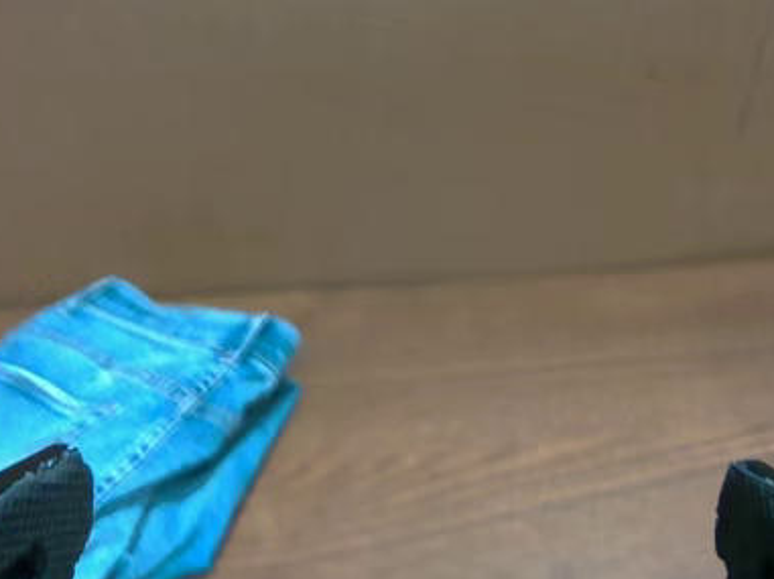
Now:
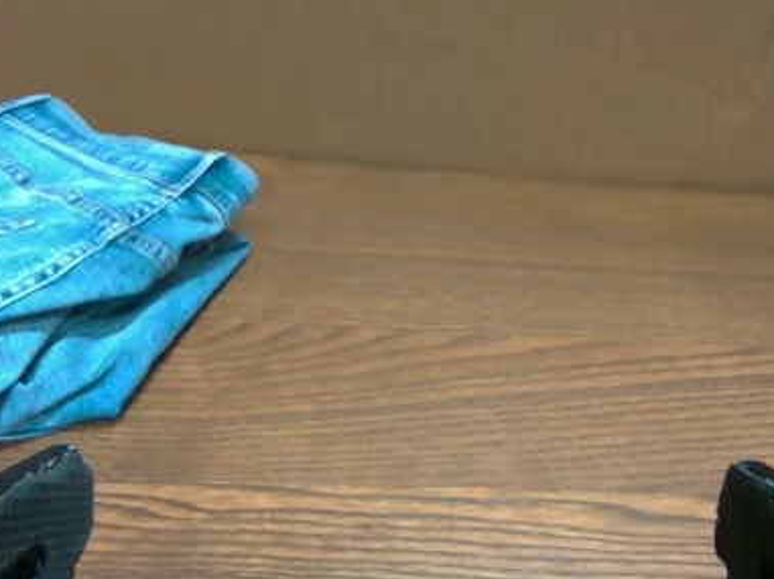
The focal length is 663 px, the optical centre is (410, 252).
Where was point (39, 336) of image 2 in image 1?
[137, 508]
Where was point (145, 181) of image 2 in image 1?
[204, 349]
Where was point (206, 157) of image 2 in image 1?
[252, 320]
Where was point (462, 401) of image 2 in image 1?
[499, 516]
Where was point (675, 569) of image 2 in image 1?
out of view
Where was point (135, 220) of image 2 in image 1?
[201, 391]
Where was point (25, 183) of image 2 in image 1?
[106, 365]
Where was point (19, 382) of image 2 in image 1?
[126, 554]
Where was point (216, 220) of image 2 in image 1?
[268, 377]
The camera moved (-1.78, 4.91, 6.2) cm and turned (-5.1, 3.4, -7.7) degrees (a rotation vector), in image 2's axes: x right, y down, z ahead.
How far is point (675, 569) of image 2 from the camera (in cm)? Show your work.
Match in image 1: out of view, so can't triangulate
Depth: about 28.2 cm
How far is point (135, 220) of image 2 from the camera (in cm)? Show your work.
Match in image 1: (201, 391)
Lens distortion: small
Corrected for the turn = (201, 391) rotated by (5.1, -3.4, 7.7) degrees = (147, 301)
Shift in y = 301 - 220 = 81 px
Pixels from centre = 301 - 252 = 49 px
Depth = (focal length * move down - pixels from centre * move ahead) / shift = (663 * 4.91 - 49 * 6.2) / 81 = (3255.33 - 303.8) / 81 = 2951.53 / 81 = 36.4 cm
